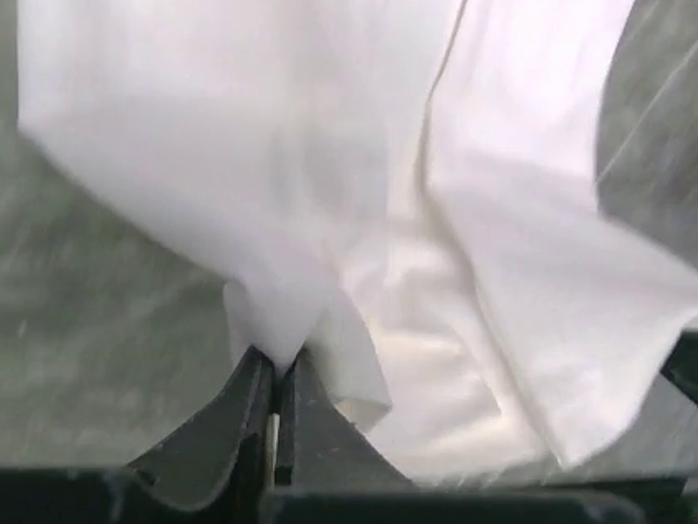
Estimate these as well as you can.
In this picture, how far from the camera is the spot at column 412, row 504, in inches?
about 1.3 inches
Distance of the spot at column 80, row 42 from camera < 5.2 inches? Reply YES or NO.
NO
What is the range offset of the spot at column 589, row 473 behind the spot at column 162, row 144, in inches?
about 8.4 inches
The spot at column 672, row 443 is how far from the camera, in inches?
about 18.7 inches
